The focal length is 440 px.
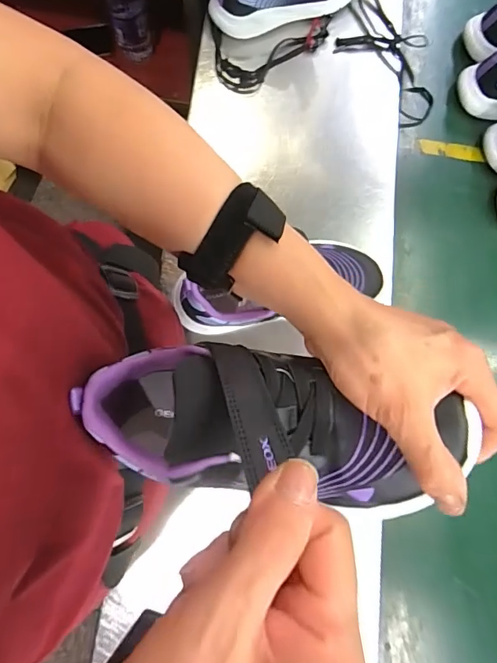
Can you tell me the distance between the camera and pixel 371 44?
21.22 inches

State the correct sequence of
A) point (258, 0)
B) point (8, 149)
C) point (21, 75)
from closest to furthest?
point (21, 75)
point (8, 149)
point (258, 0)

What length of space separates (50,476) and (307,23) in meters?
0.598

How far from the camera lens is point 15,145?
22.2 cm

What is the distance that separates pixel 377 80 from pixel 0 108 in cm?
51.4

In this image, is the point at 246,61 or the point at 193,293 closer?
the point at 193,293

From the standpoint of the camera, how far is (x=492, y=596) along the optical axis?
0.536 m

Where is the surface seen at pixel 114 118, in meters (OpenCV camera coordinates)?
(-0.074, -0.119, 0.219)

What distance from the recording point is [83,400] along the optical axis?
0.257 m

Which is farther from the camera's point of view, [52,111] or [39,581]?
[39,581]

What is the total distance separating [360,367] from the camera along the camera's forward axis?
0.227m

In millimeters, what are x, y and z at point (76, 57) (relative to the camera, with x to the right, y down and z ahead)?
(-94, -150, 211)

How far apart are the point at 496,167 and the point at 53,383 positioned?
23.33 inches

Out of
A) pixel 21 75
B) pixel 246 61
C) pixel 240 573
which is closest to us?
pixel 240 573

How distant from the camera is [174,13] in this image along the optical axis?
0.717 metres

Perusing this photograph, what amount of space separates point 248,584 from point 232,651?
0.016 metres

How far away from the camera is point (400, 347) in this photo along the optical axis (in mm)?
227

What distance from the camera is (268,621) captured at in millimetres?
158

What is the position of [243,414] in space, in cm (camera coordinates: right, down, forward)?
(-0.3, 3.3, 20.5)

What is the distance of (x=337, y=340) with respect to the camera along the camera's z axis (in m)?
0.229

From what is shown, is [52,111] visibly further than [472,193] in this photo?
No

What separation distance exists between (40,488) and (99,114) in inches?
7.72
